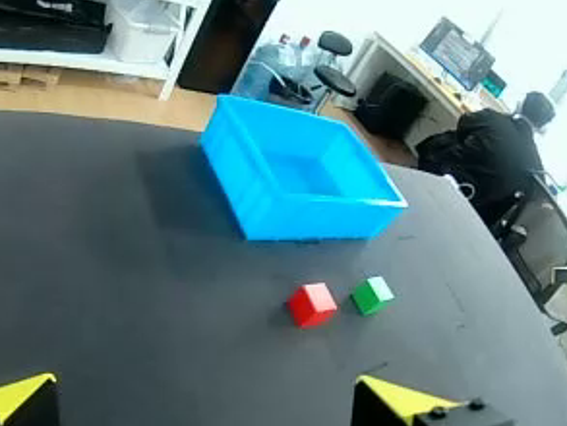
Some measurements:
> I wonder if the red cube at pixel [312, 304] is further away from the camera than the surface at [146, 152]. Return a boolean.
False
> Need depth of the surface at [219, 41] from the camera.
About 201 cm
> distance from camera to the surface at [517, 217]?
About 173 cm
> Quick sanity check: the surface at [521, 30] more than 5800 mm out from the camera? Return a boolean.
False
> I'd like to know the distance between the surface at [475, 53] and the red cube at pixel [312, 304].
About 296 cm
